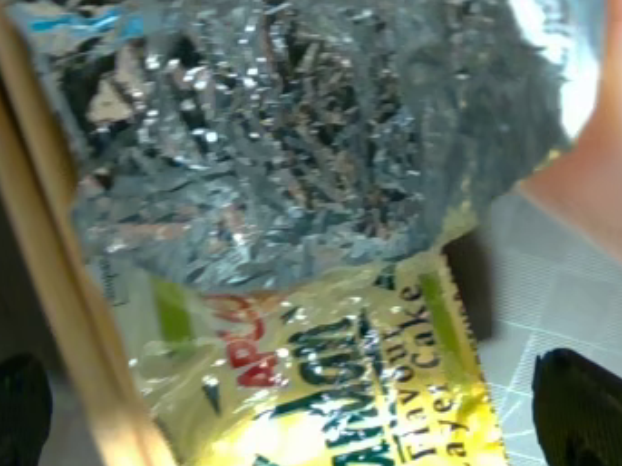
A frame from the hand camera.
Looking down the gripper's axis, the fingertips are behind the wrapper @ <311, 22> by 1.2 cm.
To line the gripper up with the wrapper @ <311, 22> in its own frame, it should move 0.3 cm to the right and 5.5 cm up.
